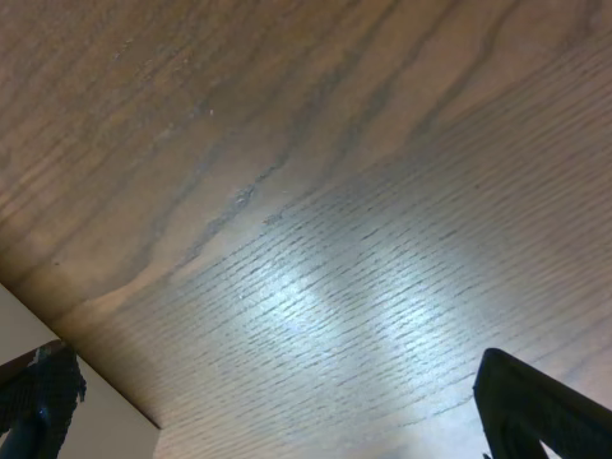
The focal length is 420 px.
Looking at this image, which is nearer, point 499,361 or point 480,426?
point 499,361

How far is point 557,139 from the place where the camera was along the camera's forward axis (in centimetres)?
19.2

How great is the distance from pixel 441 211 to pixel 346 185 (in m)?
0.05

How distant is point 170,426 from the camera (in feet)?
0.90

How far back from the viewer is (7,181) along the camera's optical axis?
19.6cm

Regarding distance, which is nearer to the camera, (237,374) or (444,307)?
(444,307)

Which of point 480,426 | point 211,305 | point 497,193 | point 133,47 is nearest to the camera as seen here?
point 133,47

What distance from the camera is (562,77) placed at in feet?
0.59

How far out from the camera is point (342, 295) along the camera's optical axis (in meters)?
0.23

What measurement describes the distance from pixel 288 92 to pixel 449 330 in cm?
15.7

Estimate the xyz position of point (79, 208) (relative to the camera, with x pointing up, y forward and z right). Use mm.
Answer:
(11, 202, -116)

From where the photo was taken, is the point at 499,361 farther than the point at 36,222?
No

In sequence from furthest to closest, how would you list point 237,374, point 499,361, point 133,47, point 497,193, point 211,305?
1. point 237,374
2. point 211,305
3. point 497,193
4. point 133,47
5. point 499,361

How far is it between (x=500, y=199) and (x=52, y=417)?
0.20 meters

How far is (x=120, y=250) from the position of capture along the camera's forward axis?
21.4 cm

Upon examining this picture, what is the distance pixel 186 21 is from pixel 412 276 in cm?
16.2

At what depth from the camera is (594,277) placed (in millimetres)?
224

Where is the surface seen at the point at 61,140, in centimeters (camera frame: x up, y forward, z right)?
(4.2, 18.7, -11.6)

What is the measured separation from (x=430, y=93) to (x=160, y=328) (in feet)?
0.62

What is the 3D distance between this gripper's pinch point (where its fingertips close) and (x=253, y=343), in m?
0.15

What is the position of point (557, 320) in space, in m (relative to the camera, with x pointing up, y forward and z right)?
(-0.050, 0.236, 0.137)

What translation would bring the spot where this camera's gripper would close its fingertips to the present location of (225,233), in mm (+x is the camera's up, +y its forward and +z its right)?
(32, 116, -34)

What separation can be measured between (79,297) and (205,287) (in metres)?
0.07

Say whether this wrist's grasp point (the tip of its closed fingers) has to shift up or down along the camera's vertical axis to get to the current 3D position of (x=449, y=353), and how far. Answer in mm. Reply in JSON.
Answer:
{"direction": "down", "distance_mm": 37}

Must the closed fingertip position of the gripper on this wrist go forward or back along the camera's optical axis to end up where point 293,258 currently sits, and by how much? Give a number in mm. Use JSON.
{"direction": "forward", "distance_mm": 122}

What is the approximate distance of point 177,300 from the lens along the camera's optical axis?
0.23 m

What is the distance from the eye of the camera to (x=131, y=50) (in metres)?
0.17
